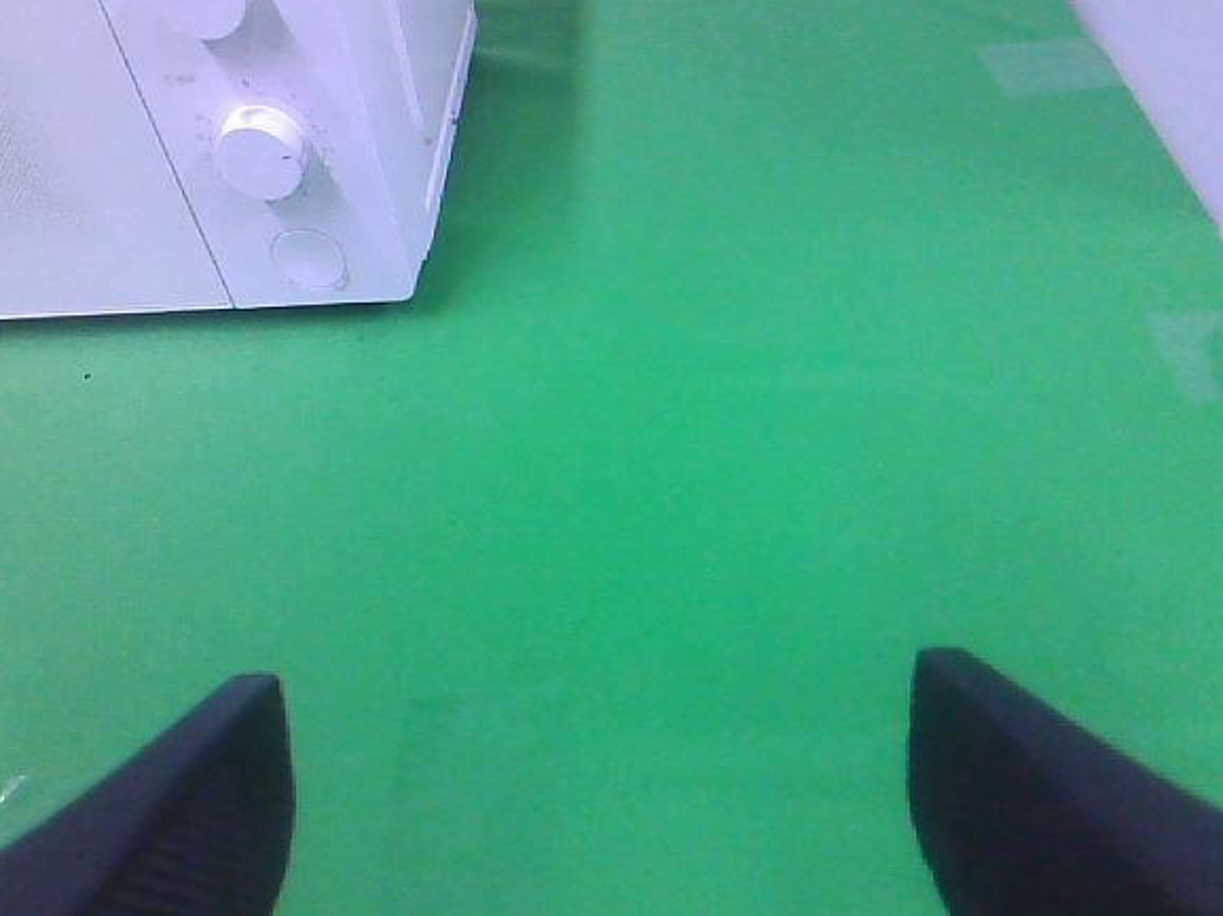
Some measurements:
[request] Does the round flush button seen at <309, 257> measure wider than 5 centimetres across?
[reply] No
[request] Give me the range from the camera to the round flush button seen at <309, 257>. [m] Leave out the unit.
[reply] 0.499
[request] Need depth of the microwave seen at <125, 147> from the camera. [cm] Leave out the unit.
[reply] 45.9
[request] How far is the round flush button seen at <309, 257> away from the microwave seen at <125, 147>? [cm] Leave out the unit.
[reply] 8.8
